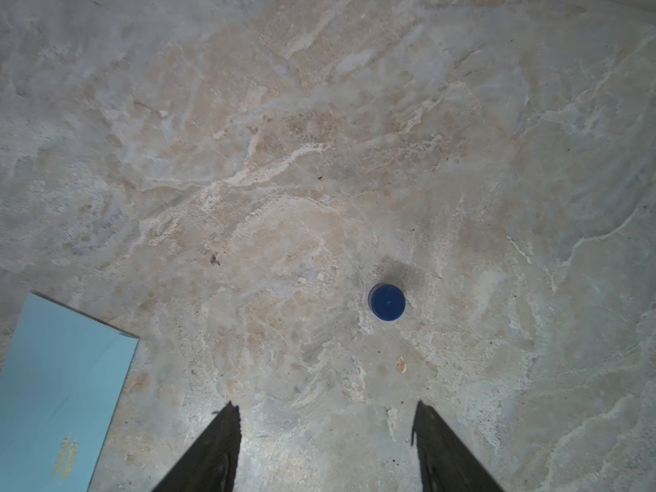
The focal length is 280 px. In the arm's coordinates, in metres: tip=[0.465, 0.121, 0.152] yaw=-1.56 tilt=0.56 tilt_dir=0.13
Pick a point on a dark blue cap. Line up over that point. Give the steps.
Dark blue cap: pixel (385, 298)
Going straight down, the gripper lands at: (335, 346)
Offset right in the picture ~ 0.037 m
Offset up in the picture ~ 0.037 m
Picture right, in the arm's axes = (cos(yaw), sin(yaw)) = (cos(-1.56), sin(-1.56)) = (0.011, -1.000)
Picture up, in the arm's axes = (-sin(yaw), cos(yaw)) = (1.000, 0.011)
Move = offset right * picture right + offset up * picture up = 0.037 * (0.011, -1.000) + 0.037 * (1.000, 0.011) = (0.037, -0.037) m
Goal = tip + move = (0.465, 0.121) + (0.037, -0.037) = (0.502, 0.084) m
Length of the move = sqrt(0.037**2 + (-0.037)**2) = 0.052 m
Lined up before moving (within 0.02 m)? 0.052 >= 0.02, so no
